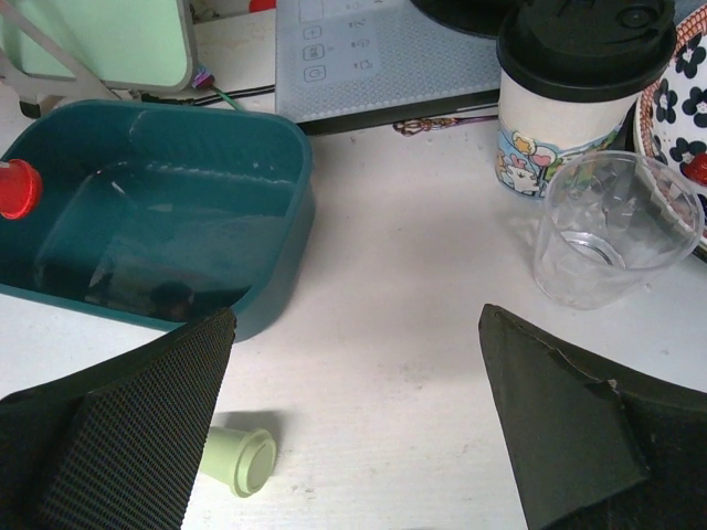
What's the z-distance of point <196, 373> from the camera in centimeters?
11.8 centimetres
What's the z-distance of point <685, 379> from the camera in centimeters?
24.9 centimetres
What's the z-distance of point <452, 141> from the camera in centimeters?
35.3 centimetres
